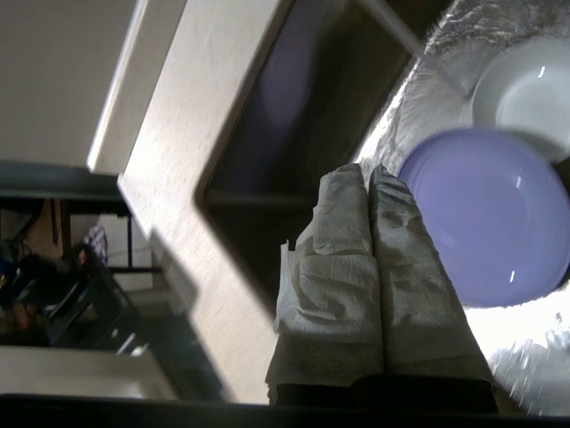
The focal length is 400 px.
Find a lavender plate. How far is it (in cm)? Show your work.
Position in the image: (485, 186)
Edges: (455, 130), (538, 296)
Size in pixels = √((538 − 455)² + (296 − 130)²) = 186 px
True size ≈ 17.8 cm
Distance = focal length × true size / size in pixels = 400 × 17.8 / 186 = 38.3 cm
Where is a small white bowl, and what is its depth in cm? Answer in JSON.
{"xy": [540, 96], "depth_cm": 40.8}
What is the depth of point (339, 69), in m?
0.465
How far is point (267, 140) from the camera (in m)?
0.459
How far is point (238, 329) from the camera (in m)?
0.392
